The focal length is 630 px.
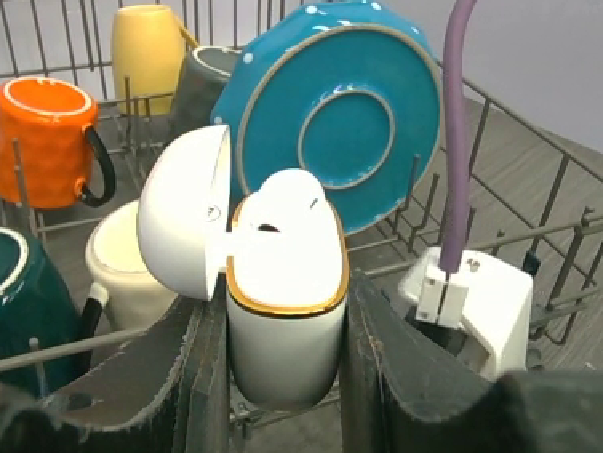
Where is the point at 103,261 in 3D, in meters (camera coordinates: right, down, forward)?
(-0.114, 0.020, 0.362)

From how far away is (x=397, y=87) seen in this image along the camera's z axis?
1.507 ft

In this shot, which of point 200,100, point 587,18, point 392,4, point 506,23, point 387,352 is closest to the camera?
point 387,352

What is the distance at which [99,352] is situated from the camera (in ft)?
1.22

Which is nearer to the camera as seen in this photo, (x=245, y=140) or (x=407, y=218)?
(x=245, y=140)

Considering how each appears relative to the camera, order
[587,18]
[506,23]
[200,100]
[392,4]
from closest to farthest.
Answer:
[200,100]
[587,18]
[506,23]
[392,4]

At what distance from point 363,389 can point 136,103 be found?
1.943 ft

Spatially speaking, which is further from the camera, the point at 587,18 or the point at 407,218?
the point at 587,18

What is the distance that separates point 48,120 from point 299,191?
1.364 feet

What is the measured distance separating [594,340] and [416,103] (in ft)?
0.79

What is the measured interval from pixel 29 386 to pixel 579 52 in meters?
0.73

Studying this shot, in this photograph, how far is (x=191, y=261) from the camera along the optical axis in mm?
106

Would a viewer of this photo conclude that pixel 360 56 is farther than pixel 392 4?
No

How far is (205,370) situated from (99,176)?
52.1 centimetres

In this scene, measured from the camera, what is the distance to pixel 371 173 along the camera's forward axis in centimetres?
48.6

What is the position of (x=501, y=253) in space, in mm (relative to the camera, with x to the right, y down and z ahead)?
(188, 25, 592)

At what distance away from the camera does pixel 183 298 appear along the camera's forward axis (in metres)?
0.12

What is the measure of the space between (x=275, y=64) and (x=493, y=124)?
48.6cm

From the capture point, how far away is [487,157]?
74.0 centimetres

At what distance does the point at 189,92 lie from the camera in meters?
0.56

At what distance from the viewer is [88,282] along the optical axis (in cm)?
49.2

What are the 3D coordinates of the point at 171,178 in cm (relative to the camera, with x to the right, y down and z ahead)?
(-2.3, -0.8, 11.0)

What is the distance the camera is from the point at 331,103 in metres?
0.44
